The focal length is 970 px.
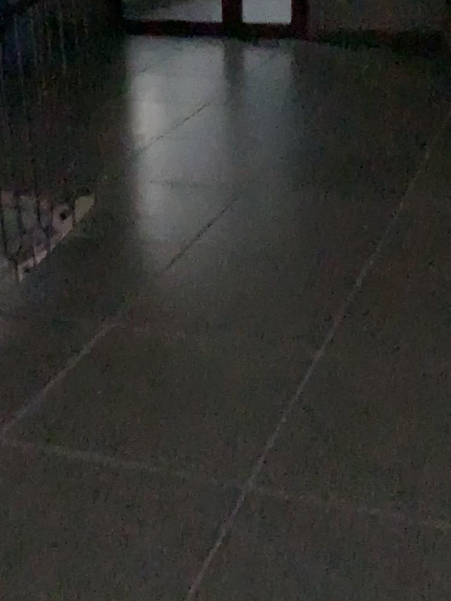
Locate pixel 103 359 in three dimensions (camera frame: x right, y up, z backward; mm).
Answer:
(-360, -174, -2862)

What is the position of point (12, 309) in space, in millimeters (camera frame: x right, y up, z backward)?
(-704, -30, -3194)

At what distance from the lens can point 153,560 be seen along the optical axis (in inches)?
81.8

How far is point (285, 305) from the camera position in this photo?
3.16 meters

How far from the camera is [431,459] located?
2381 mm

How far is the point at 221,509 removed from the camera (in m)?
2.22

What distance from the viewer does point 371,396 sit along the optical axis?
8.72 feet

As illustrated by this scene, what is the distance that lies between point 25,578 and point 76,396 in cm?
72

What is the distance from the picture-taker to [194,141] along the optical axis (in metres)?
4.85

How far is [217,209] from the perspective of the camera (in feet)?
13.0

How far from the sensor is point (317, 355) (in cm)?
287

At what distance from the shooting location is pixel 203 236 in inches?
146

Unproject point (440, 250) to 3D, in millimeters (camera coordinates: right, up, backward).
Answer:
(784, 183, -3545)
